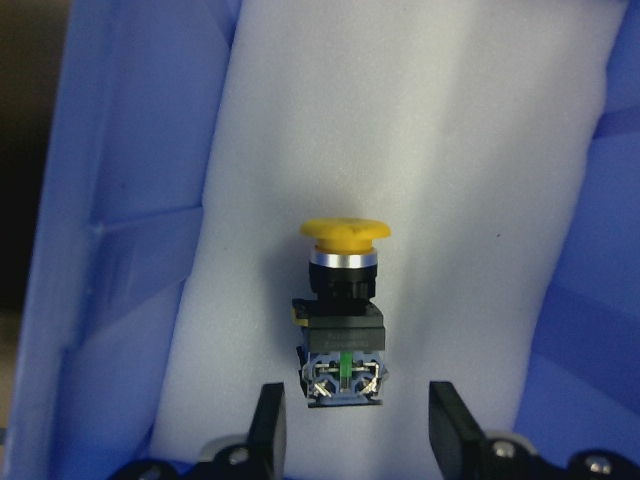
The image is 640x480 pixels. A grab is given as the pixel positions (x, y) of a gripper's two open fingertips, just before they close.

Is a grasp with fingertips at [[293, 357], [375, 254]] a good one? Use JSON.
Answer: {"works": false, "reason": "too_narrow"}

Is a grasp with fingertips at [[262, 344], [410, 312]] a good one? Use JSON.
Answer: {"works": true}

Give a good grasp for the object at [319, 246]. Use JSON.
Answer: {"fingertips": [[267, 306], [399, 305]]}

